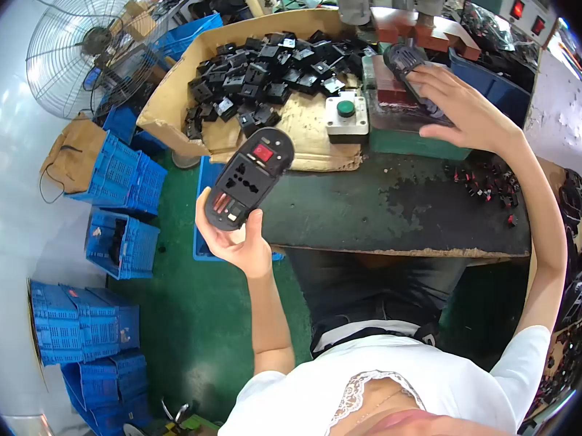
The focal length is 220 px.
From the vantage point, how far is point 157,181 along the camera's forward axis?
4.336 ft

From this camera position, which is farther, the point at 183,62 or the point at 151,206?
the point at 151,206

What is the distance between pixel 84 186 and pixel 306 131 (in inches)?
45.84

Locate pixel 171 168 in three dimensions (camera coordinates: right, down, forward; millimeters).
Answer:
(-838, -353, 1393)

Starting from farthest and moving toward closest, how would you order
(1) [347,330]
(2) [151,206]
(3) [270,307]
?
(2) [151,206]
(1) [347,330]
(3) [270,307]

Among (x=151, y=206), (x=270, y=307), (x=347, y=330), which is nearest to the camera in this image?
(x=270, y=307)

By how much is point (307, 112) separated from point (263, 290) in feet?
1.066

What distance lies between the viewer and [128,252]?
3.513 feet

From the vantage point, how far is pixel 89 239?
3.767 ft

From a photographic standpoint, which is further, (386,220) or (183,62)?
(183,62)

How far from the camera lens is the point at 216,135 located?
428 millimetres

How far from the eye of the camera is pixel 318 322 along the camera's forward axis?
45.4 cm

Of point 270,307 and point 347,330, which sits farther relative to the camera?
point 347,330

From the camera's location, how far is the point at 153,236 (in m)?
1.228

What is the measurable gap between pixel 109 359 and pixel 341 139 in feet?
5.649

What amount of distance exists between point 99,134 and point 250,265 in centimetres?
121.2

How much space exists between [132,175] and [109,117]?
0.466 meters

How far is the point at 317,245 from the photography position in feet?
1.104

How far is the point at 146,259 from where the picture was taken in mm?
1196

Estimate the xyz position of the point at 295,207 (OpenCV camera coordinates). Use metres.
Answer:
(0.008, -0.017, 0.359)

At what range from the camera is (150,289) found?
1.273m

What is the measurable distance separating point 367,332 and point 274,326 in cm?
17.5

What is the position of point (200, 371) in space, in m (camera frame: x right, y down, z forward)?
(-0.530, 0.932, 1.031)
